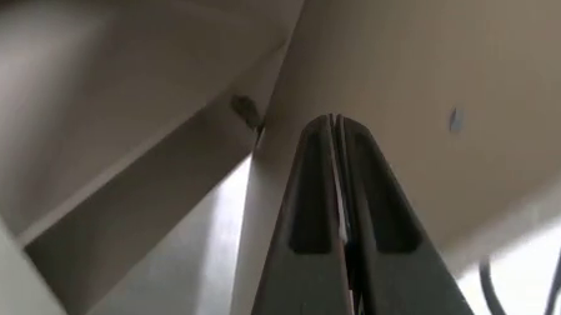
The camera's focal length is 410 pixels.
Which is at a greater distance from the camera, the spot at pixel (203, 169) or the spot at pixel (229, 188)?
spot at pixel (229, 188)
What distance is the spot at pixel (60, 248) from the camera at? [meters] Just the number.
0.592
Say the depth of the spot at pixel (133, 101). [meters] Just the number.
0.424
